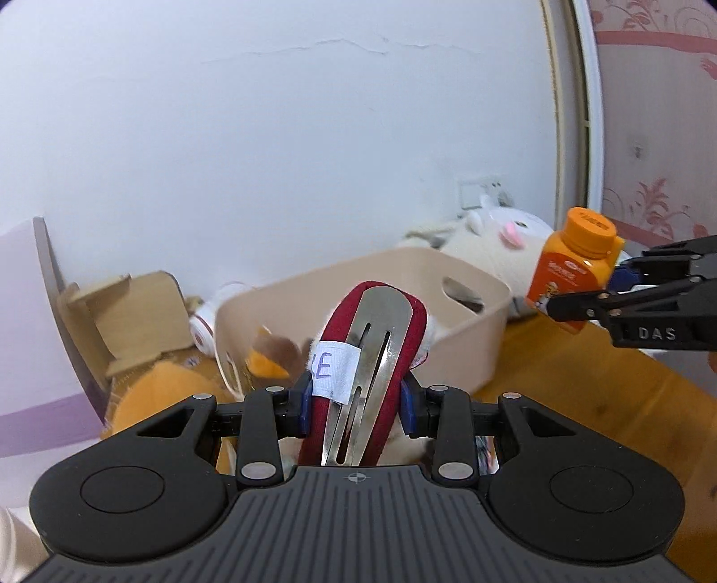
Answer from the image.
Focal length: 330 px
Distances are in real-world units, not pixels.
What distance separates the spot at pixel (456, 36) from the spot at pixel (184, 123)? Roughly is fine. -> around 559 millimeters
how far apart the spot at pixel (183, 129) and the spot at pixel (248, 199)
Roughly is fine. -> around 162 millimeters
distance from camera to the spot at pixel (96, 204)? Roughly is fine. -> around 398 millimeters
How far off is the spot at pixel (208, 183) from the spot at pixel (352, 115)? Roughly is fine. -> around 268 millimeters
